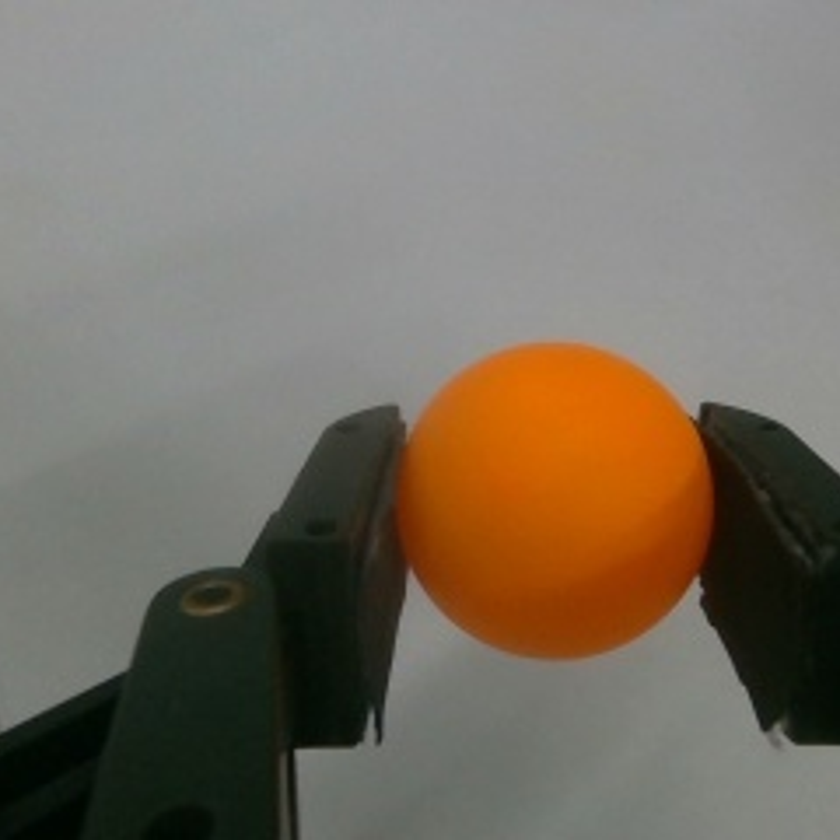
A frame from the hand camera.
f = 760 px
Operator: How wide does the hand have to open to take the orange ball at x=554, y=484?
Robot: 1.4 in.
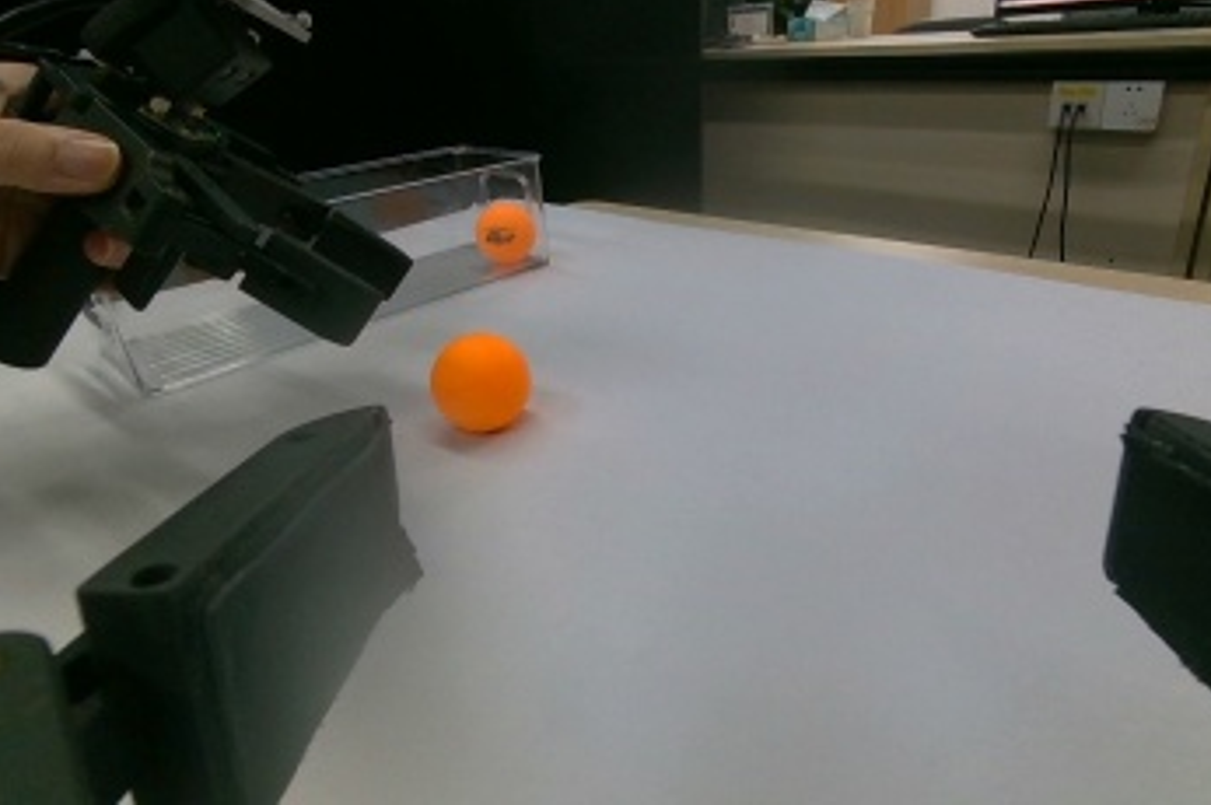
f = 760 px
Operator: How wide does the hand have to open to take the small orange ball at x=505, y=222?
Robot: 1.5 in.
